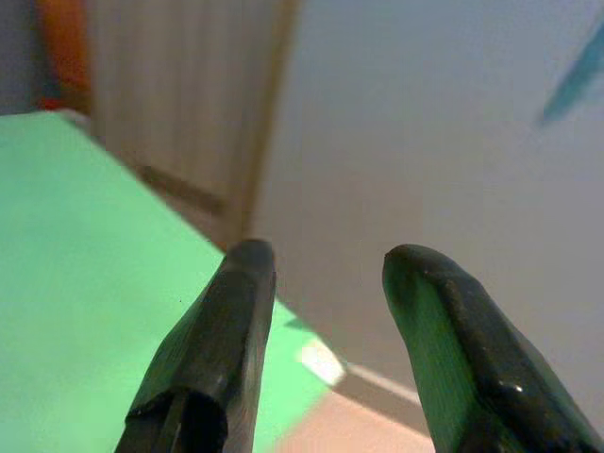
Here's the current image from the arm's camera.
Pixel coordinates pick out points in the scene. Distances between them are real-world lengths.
**Question:** Now find how far pixel 469,362 is from pixel 449,359.
**Answer:** 6 mm

**Question:** Pixel 224,219 or pixel 469,362, which one's closer?
**Answer:** pixel 469,362

**Question:** Pixel 228,306 and pixel 174,335: distance?
**Answer:** 11 mm

**Question:** Order pixel 228,306 and pixel 85,321 by distance to the camera: which is closest?
**Answer:** pixel 228,306

